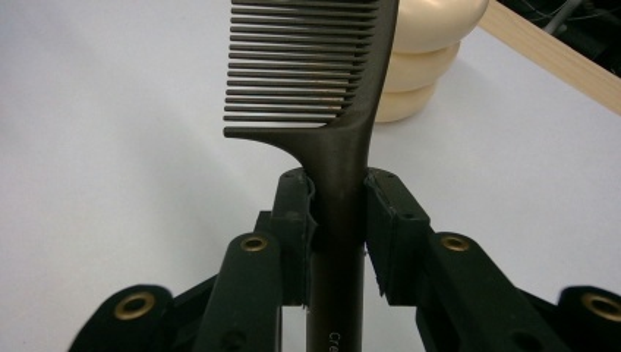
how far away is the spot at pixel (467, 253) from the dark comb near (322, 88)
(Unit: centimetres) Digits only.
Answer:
5.9
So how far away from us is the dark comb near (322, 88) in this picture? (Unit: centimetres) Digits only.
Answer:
9.5
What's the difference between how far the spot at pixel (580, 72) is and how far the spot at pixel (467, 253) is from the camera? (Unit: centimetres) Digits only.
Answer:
26.4
